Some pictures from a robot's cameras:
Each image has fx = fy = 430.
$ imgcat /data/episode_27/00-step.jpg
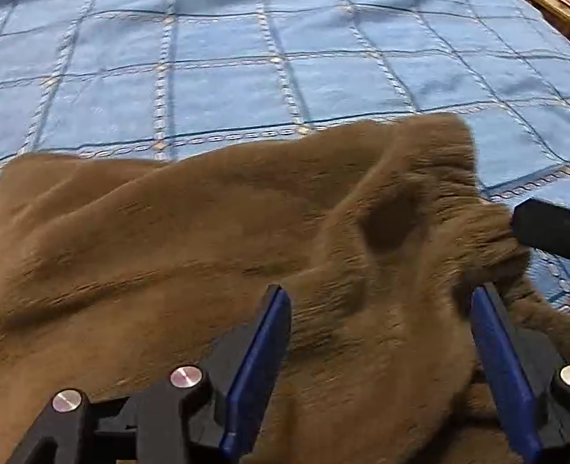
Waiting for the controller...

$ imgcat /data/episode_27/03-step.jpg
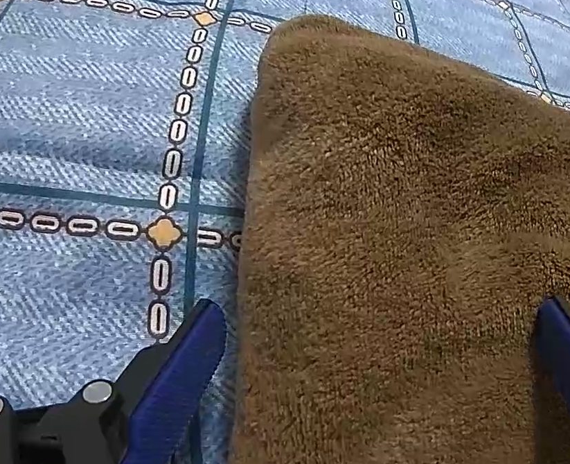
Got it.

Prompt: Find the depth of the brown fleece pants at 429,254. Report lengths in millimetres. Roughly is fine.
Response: 108 mm.

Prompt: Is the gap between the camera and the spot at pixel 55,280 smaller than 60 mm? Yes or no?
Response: No.

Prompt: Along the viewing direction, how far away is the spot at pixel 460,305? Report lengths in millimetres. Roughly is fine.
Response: 103 mm.

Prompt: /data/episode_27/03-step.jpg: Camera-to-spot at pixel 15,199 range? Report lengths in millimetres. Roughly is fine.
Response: 142 mm.

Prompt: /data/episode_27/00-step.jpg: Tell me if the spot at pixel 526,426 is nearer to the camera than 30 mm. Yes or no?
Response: No.

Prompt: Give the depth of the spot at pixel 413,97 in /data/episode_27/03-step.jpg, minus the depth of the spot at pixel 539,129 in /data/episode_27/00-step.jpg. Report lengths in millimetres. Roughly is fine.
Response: -301 mm.

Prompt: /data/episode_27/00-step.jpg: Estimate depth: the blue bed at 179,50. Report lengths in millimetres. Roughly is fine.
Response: 438 mm.

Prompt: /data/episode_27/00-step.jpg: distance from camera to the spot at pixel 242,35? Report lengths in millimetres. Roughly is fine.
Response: 478 mm.

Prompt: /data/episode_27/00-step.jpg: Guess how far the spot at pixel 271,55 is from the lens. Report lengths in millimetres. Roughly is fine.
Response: 454 mm.

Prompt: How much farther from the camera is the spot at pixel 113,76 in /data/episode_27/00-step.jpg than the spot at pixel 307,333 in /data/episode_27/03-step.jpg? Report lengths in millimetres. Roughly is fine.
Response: 294 mm.

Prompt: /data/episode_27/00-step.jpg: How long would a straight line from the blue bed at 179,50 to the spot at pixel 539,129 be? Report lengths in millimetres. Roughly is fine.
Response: 428 mm.

